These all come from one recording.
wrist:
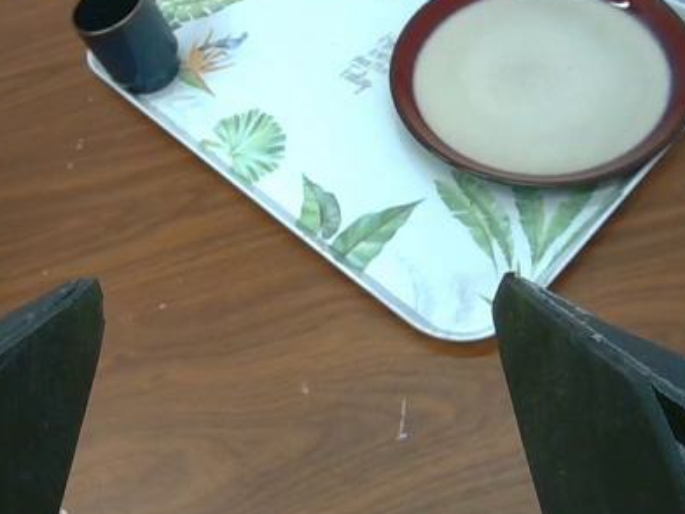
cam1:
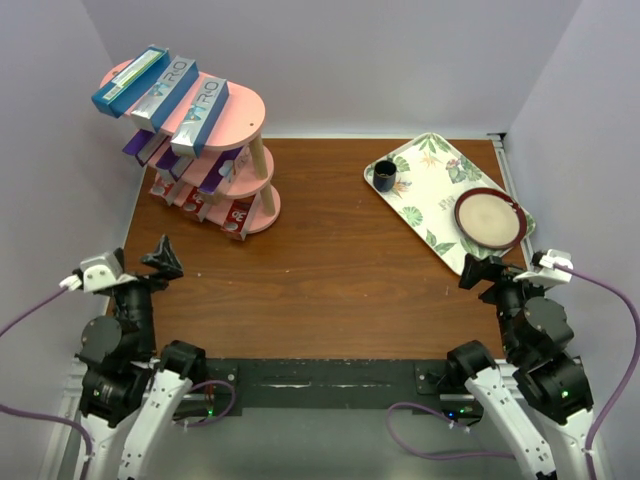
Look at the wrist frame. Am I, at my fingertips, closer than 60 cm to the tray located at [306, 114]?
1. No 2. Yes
2. Yes
